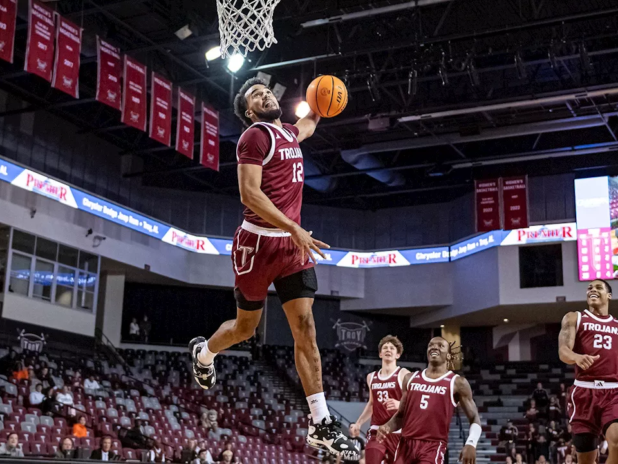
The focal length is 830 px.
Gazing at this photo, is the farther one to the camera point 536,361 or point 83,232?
point 536,361

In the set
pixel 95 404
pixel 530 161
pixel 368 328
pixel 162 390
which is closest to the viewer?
pixel 95 404

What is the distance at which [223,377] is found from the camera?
28.0 meters

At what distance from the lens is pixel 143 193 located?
1214 inches

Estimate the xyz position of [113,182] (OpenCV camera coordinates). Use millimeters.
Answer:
(-6937, -1771, 29557)

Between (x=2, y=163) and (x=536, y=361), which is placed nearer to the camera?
(x=2, y=163)

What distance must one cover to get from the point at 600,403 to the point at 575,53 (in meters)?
16.2

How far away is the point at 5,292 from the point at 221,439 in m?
7.73

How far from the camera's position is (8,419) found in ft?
54.8

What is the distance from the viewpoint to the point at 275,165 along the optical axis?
17.8 feet

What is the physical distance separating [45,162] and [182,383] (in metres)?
8.32

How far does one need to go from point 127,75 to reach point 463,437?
14.0 m

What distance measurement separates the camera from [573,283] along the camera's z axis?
93.5ft

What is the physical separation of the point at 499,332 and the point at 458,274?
14.9 feet

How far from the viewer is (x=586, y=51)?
21.0m

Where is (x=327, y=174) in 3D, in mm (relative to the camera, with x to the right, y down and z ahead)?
(683, -2073, 30022)

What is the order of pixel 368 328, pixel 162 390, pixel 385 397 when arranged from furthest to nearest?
pixel 368 328 → pixel 162 390 → pixel 385 397

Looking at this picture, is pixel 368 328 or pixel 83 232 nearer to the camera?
pixel 83 232

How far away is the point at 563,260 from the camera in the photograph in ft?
93.9

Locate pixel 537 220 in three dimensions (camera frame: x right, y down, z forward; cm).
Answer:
(817, -42, 2985)

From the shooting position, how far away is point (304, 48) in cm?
2223

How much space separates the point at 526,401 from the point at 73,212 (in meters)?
15.6

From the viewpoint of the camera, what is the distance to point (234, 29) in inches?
370
